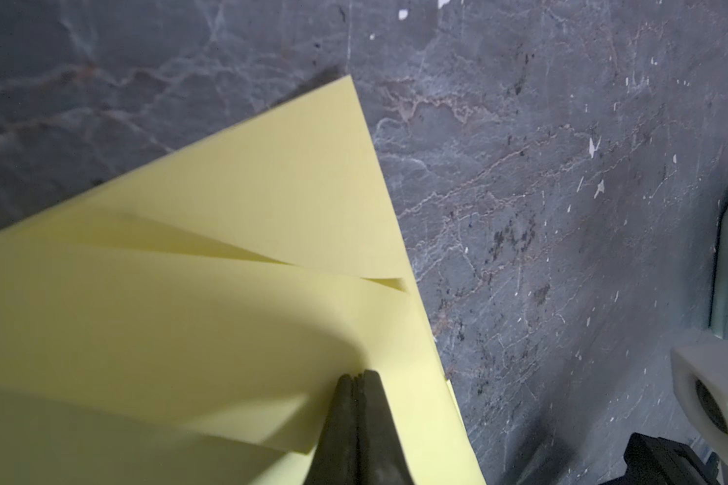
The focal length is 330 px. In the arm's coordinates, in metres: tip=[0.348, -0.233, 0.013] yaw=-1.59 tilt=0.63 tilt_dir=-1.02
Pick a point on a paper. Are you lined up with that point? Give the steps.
Paper: at (174, 307)
Going straight down, the gripper lands at: (352, 393)
Error right in the image ~ -0.044 m
Error up in the image ~ 0.036 m
Image right, in the arm's axes = (cos(yaw), sin(yaw)) = (cos(-1.59), sin(-1.59)) = (-0.019, -1.000)
Image up, in the arm's axes = (-sin(yaw), cos(yaw)) = (1.000, -0.019)
Move = error right * image right + error up * image up = -0.044 * (-0.019, -1.000) + 0.036 * (1.000, -0.019) = (0.037, 0.043) m
New position = tip + move = (0.348, -0.233) + (0.037, 0.043) = (0.385, -0.190) m
Length of the move = sqrt(0.037**2 + 0.043**2) = 0.057 m
Lined up (within 0.02 m)? 0.057 >= 0.02, so no
